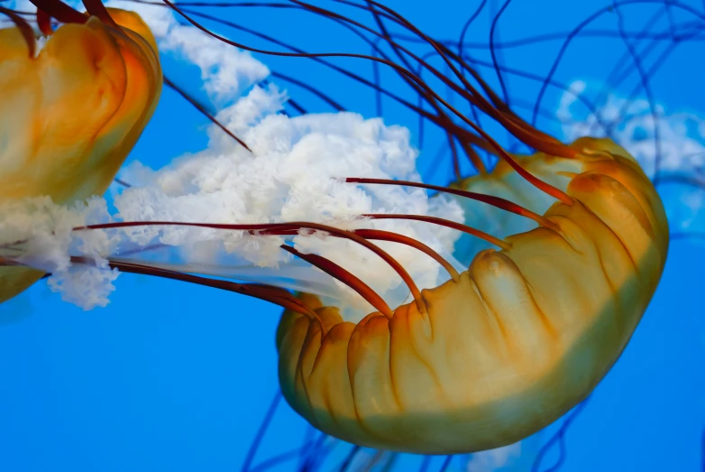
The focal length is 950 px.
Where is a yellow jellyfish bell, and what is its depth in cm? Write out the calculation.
Pixel: (493, 319)
Edge pixels: (320, 428), (663, 211)
Size in the image = sqrt((663 - 320)^2 + (428 - 211)^2) = 406 px
True size ≈ 22.0 cm
Depth = focal length * true size / size in the image = 950 * 22.0 / 406 = 51.5 cm
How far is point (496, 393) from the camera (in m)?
0.497
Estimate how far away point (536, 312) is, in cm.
49.8
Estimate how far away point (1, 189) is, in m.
0.453
